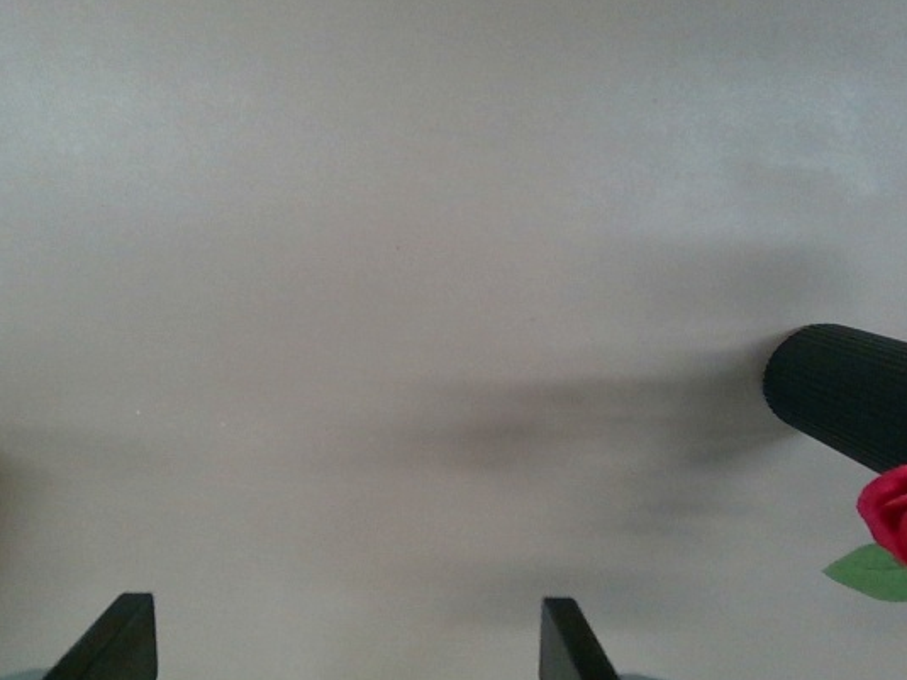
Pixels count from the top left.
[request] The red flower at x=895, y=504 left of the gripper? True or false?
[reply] false
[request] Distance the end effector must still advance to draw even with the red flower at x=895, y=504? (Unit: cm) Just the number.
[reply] 7.6
